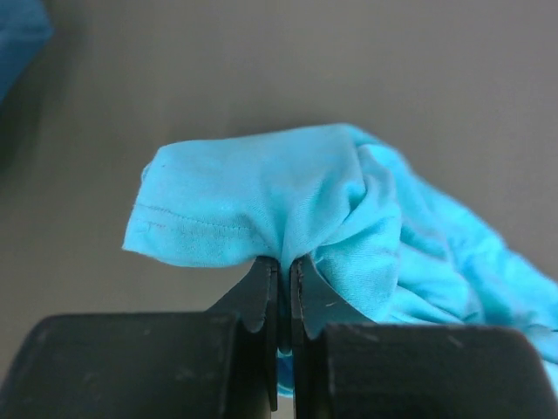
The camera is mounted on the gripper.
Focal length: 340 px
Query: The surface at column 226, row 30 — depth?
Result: ~26.7 cm
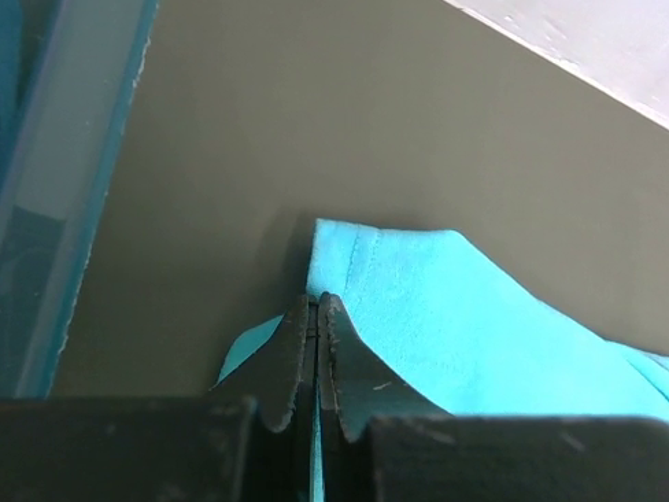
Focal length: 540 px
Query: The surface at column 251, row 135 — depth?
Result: ~16.8 cm
